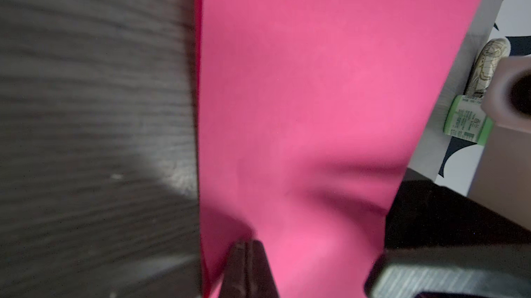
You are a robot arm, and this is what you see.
Question: With depth held fixed, what translation aligns the gripper with the pink paper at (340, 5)? A rough figure will do.
Answer: Right by 27 millimetres and up by 86 millimetres.

Question: How far forward along the tool axis does the pink paper sit relative to the gripper's fingertips? A rough figure will do.
Answer: 8 millimetres.

